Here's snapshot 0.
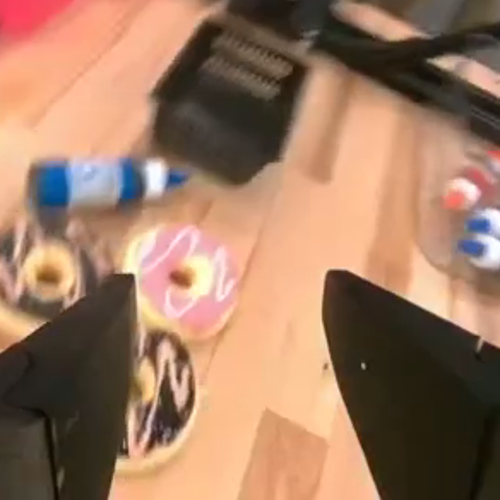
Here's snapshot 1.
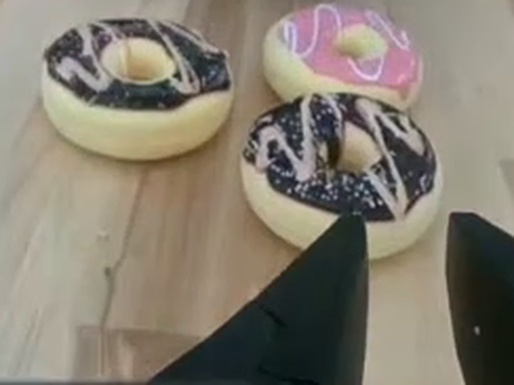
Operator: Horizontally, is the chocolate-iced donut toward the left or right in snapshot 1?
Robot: right
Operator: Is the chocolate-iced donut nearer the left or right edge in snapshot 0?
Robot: left
